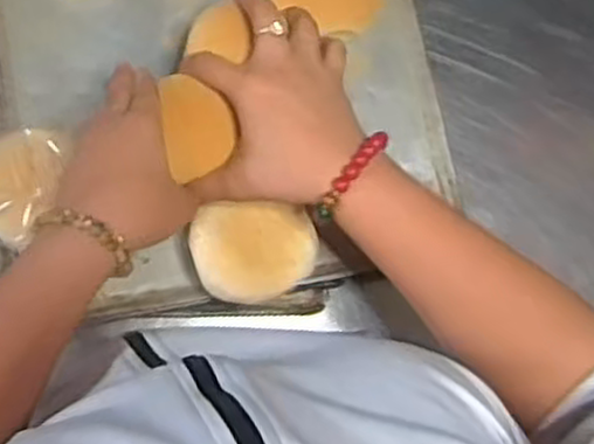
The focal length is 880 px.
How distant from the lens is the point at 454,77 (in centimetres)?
75.2

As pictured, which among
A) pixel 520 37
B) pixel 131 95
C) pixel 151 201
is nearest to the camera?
pixel 151 201

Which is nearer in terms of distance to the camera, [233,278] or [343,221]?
[343,221]

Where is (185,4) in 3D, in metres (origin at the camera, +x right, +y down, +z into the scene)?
(-0.089, -0.174, 0.688)

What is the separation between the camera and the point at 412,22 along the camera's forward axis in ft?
2.280

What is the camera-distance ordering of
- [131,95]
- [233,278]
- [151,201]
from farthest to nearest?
1. [233,278]
2. [131,95]
3. [151,201]

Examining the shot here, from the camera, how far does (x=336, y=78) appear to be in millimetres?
579

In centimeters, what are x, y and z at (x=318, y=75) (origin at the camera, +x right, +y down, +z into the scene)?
(1.3, -9.5, 57.2)

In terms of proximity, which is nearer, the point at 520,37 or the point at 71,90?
the point at 71,90

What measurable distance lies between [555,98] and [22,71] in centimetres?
43.5

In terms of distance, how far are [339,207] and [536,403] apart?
0.150 meters

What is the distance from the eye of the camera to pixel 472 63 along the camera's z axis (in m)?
0.761

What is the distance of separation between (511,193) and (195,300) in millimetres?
270

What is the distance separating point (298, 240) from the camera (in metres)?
0.605

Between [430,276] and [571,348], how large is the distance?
8.2 cm

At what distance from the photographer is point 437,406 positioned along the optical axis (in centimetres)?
37.0

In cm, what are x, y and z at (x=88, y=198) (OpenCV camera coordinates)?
(-11.6, -1.3, 48.1)

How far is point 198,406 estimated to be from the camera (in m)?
0.344

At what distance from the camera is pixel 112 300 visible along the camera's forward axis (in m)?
0.647

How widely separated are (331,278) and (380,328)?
61 mm

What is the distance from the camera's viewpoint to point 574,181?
2.440 ft

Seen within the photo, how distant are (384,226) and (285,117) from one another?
0.089 m
